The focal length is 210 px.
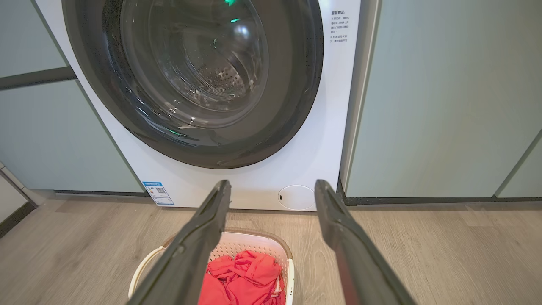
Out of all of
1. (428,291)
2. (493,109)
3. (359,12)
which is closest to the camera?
(359,12)

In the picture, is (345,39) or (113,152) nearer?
(345,39)

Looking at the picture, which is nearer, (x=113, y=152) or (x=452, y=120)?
(x=452, y=120)

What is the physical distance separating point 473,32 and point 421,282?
536 mm

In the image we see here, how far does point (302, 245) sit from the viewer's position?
0.584m

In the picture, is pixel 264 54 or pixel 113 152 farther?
pixel 113 152

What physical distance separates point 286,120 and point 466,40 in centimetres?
35.1

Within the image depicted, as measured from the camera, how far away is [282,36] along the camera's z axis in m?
0.338

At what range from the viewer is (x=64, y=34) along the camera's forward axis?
397 millimetres

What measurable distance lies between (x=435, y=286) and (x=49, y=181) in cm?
125.0

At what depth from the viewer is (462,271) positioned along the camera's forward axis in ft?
1.577

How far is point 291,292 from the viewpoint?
35.1cm

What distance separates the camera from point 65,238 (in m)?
0.688

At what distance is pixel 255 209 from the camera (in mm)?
699

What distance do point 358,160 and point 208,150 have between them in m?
0.370

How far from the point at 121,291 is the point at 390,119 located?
0.784 metres

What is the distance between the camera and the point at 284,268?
434mm

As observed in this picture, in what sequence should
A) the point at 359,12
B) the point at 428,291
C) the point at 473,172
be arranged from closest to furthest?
the point at 359,12 < the point at 428,291 < the point at 473,172

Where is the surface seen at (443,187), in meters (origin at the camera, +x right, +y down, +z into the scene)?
(0.474, 0.098, 0.551)

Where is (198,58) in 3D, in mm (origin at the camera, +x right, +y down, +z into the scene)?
(-145, -190, 425)

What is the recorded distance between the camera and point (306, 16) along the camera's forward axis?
31.3cm

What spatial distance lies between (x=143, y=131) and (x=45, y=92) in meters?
0.283

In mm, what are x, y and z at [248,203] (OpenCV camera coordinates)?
(-65, 165, 655)
